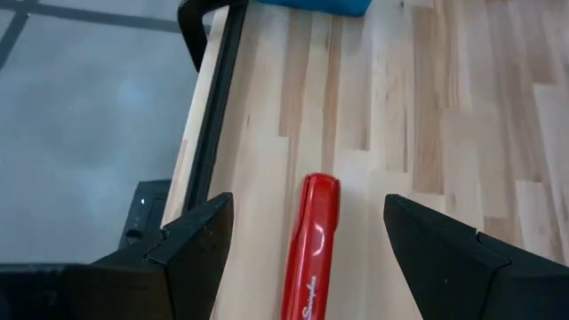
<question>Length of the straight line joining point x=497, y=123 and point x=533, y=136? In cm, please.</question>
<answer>4.8</answer>
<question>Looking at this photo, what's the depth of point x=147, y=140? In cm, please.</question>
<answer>126.9</answer>
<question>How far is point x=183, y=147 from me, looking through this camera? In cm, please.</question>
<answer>34.1</answer>
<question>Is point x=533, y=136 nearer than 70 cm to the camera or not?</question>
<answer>yes</answer>
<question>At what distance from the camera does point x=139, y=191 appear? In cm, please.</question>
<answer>67.0</answer>
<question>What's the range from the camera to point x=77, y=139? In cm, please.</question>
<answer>125.7</answer>
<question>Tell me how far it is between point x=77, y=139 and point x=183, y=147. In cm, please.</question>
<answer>121.9</answer>
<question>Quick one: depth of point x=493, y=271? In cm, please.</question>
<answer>5.9</answer>
